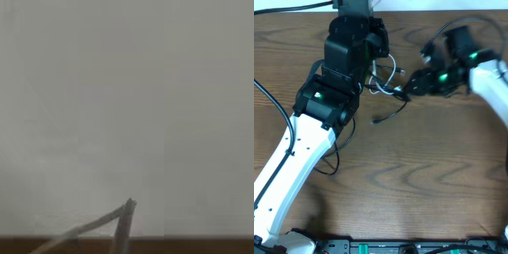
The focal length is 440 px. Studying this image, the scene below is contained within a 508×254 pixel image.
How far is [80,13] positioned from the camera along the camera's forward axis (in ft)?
1.232

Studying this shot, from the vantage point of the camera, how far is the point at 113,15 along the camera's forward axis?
383mm

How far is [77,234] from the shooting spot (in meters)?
0.554

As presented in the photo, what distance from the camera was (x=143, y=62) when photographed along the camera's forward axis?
1.366 ft

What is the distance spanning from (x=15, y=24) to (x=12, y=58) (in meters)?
0.032

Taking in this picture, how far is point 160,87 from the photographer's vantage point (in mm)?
439

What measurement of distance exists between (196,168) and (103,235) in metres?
0.154

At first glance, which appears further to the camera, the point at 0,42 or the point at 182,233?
the point at 182,233

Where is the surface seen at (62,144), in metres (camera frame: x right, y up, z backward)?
(-0.069, -0.019, -0.458)

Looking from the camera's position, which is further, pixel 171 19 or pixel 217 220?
pixel 217 220

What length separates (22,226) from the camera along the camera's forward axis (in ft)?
1.727

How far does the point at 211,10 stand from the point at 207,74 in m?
0.066

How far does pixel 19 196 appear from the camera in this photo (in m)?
0.494

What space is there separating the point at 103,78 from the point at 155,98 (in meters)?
0.059

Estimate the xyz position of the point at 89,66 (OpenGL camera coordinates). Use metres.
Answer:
(-0.036, 0.056, -0.408)

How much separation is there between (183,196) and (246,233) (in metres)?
0.137

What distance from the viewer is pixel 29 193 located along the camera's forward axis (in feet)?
1.619

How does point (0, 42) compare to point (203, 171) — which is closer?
point (0, 42)

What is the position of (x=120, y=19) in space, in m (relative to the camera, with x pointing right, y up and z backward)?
(-0.007, 0.093, -0.386)

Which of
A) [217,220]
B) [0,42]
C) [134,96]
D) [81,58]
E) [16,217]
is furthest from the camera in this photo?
[217,220]

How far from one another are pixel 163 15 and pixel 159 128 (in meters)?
0.125

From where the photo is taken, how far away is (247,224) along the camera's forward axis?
0.609 m

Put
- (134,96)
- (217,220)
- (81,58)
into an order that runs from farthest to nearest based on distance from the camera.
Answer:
(217,220) > (134,96) > (81,58)
